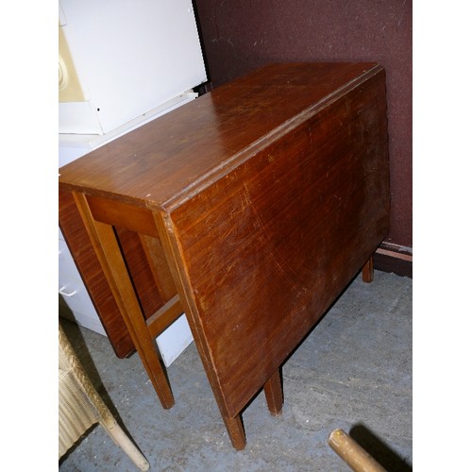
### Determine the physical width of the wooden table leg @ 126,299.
Approximately 0.05 meters.

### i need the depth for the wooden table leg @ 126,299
Approximately 2.03 meters.

